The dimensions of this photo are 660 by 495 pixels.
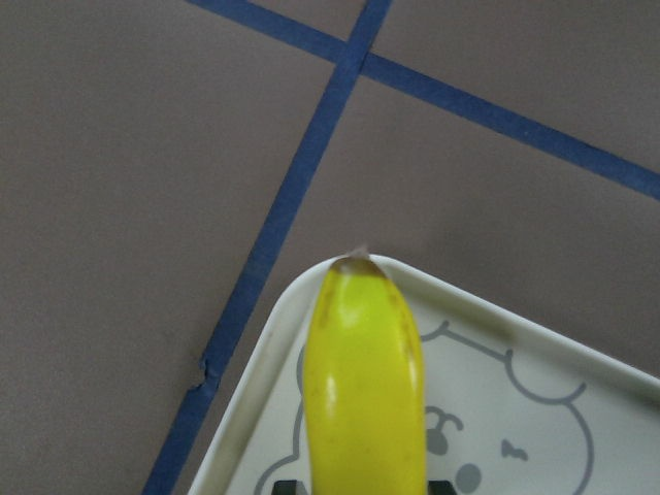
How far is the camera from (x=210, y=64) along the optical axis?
0.615 feet

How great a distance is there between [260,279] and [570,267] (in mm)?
116

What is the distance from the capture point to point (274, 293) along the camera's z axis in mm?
179

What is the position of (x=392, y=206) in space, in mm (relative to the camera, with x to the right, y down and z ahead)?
(23, -16, 182)

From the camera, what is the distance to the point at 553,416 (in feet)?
0.566

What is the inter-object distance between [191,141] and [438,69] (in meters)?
0.100

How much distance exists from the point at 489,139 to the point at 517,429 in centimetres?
10.8

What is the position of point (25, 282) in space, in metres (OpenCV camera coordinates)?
(-0.115, 0.012, 0.180)

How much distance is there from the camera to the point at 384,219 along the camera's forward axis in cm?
18.1

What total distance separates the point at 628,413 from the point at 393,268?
10.0 cm

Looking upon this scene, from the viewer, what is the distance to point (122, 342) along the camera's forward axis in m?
0.177

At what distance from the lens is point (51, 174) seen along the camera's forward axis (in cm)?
18.4

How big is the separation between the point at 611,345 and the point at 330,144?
0.421ft

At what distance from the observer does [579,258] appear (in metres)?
0.179

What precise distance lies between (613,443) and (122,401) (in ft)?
0.585

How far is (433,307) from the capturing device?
0.575 feet

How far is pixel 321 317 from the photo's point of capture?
0.493ft

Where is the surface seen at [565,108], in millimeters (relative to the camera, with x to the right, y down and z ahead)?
(91, -55, 185)
